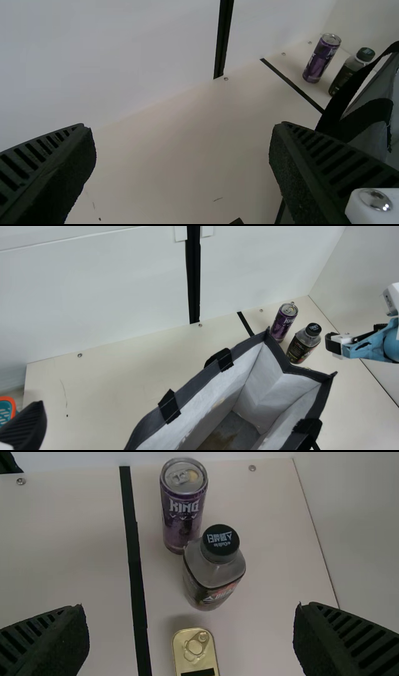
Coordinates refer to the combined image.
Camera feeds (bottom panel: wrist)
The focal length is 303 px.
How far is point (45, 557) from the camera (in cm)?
45.5
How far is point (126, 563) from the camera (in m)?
0.466
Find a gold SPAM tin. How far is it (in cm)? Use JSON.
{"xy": [197, 669], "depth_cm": 38.3}
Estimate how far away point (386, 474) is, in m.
0.365
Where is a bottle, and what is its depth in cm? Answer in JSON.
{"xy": [213, 569], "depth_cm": 33.1}
